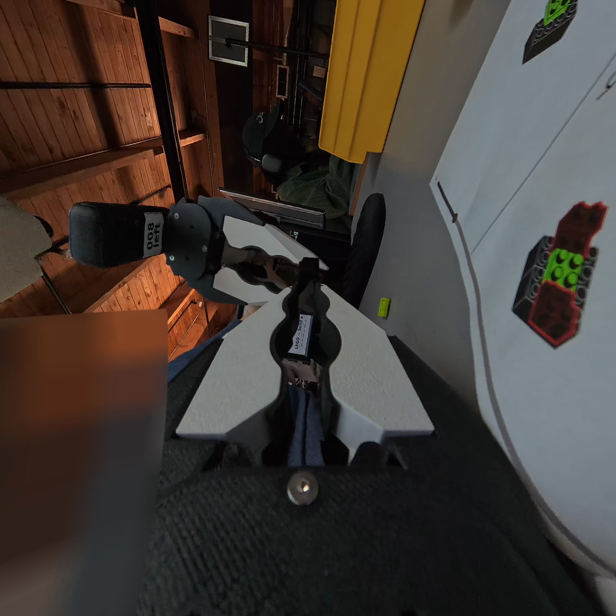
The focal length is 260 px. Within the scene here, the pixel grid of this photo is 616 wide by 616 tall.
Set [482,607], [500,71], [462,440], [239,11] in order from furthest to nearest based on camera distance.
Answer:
[239,11] > [500,71] > [462,440] > [482,607]

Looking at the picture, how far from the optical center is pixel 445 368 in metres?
0.118

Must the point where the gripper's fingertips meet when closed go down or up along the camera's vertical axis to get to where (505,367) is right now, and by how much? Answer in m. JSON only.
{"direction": "down", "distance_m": 0.029}

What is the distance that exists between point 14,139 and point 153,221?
3.238 metres

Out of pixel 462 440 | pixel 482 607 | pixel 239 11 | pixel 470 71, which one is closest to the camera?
pixel 482 607

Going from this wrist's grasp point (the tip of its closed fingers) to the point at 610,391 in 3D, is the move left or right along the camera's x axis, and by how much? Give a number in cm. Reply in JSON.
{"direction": "right", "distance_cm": 5.4}

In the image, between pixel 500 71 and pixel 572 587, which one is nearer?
pixel 572 587

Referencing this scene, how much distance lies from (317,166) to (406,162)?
38.04 inches

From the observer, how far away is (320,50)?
4620 mm

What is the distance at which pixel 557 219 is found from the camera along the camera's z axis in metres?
0.068

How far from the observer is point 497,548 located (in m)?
0.043

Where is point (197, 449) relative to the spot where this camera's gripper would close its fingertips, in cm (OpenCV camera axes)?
(-2.4, 4.6, -9.3)

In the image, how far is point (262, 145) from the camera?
1.143 m

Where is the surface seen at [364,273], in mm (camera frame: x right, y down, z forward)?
(72, -43, 329)

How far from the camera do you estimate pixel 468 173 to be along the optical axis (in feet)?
0.423

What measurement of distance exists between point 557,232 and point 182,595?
0.107 meters

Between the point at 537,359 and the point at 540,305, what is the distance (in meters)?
0.013

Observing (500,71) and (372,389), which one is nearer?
(372,389)

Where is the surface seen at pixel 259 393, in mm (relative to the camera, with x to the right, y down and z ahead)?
(-14, 24, 74)

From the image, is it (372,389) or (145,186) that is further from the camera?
(145,186)

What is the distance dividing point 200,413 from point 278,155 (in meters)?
1.288

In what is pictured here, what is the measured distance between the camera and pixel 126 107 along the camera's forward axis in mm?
3131

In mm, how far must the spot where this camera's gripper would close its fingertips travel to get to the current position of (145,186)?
4585

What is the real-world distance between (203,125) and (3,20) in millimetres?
2858

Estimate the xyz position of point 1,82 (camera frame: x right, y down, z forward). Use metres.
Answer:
(-2.340, -1.718, 1.973)

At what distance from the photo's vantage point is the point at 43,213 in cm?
243.4

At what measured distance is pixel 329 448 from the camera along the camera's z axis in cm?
28.5
